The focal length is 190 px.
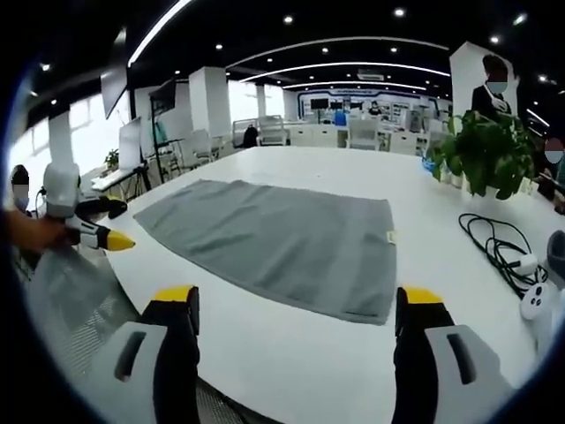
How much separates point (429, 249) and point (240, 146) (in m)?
3.40

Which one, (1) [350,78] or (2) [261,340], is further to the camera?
(1) [350,78]

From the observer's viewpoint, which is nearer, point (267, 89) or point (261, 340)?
point (261, 340)

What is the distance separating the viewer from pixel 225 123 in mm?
4728

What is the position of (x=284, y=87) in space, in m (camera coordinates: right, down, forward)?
(-0.312, -4.585, 6.201)

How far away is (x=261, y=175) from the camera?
707mm

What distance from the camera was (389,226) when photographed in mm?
349

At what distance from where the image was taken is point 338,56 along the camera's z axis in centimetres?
401.5

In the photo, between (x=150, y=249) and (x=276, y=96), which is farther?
(x=276, y=96)

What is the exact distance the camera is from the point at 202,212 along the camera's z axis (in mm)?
465

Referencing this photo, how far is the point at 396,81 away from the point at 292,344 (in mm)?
7227

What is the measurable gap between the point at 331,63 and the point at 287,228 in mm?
6208

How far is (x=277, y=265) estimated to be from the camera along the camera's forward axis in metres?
0.28

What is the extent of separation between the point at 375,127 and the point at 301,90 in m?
5.03

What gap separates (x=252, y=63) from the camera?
4.44 m

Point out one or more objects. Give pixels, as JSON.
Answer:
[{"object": "potted plant", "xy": [485, 155]}, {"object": "white controller", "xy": [538, 300]}, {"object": "black cable", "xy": [494, 247]}]

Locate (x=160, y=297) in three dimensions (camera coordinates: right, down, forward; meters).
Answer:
(-0.073, 0.050, 0.074)

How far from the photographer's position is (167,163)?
211.8 centimetres
